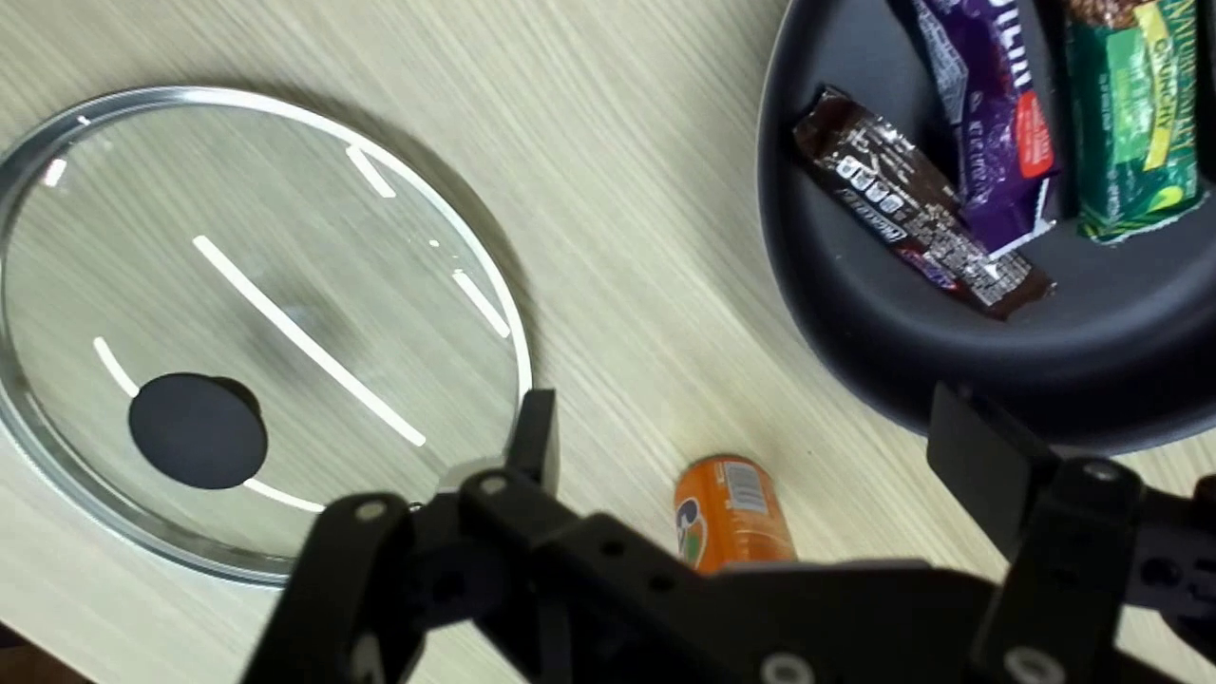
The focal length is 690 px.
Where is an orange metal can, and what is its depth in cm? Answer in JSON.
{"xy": [732, 519], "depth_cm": 32.8}
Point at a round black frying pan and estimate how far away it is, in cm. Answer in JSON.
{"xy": [1120, 303], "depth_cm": 33.2}
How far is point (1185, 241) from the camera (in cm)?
32.1
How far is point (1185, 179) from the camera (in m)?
0.293
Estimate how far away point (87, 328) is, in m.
0.351
